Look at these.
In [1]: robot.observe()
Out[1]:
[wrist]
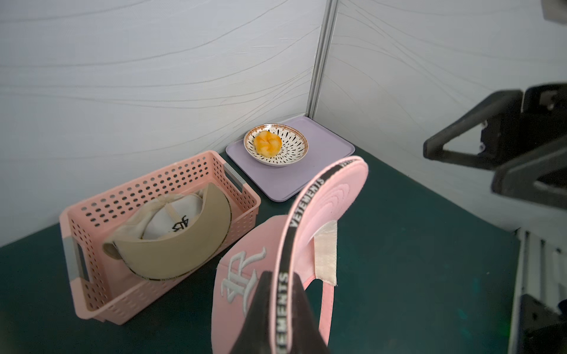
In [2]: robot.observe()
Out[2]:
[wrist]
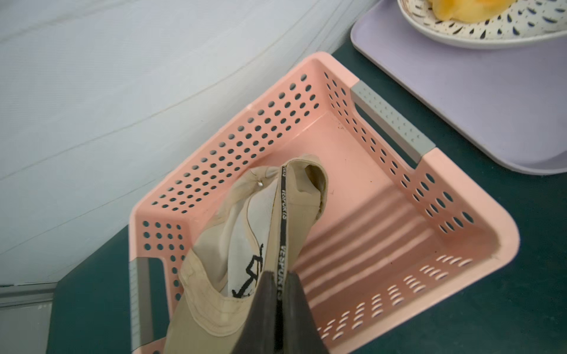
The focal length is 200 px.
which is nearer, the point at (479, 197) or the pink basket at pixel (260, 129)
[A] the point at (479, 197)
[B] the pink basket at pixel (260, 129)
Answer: [A]
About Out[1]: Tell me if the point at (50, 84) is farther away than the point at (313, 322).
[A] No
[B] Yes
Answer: [B]
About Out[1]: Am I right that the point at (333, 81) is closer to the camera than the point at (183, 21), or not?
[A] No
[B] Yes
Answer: [A]
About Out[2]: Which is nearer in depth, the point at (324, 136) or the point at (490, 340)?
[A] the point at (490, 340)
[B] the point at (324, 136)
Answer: [A]
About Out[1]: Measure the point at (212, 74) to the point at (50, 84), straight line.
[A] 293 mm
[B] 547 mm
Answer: [A]
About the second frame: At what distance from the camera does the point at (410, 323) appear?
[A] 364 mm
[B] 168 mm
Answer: [B]
